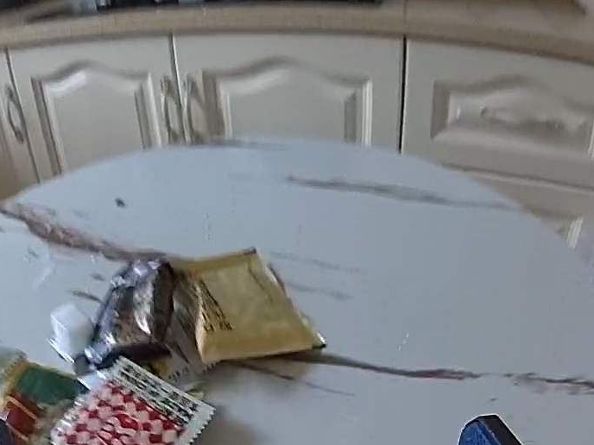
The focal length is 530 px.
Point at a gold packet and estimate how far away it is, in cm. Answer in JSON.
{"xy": [234, 298], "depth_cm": 33.3}
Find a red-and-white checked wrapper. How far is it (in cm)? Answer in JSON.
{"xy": [129, 431], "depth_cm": 25.9}
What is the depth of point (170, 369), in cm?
30.1
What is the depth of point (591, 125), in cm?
71.3
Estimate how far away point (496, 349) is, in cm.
29.6
